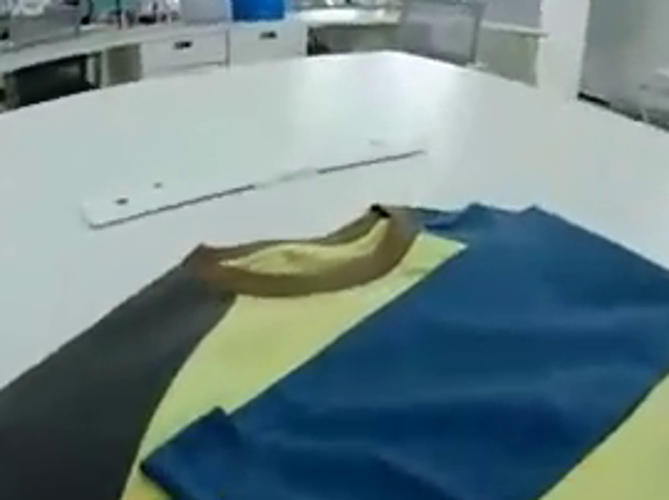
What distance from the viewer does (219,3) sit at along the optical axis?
2516 millimetres

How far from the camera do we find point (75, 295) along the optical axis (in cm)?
26.2

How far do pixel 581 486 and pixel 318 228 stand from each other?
0.728 feet

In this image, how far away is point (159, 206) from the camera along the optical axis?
0.362 meters

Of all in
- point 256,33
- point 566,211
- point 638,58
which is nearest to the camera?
point 566,211

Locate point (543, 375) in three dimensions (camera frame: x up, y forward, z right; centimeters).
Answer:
(-5.0, 19.7, 8.5)

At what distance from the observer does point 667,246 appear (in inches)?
12.57

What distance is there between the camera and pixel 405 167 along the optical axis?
43.5 centimetres

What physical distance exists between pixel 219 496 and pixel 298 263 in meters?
0.146

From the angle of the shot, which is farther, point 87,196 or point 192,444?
point 87,196

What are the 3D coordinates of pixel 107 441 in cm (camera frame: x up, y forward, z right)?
(-6.8, 17.0, -8.4)

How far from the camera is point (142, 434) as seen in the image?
0.173 meters

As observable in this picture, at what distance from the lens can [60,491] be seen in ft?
0.486

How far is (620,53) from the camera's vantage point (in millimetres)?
4100

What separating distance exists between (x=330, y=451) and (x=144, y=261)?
0.590 ft

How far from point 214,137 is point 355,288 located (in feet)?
1.042

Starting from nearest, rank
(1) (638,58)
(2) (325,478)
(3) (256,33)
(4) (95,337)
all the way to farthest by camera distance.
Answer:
(2) (325,478), (4) (95,337), (3) (256,33), (1) (638,58)

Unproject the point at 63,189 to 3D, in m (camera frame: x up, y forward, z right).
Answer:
(0.057, 0.407, -0.233)

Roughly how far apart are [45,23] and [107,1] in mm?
792

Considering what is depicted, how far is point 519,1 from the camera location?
3.711 metres

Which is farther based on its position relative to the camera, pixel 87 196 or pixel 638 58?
pixel 638 58

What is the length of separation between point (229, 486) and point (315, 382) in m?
0.058

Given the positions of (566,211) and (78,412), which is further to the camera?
(566,211)
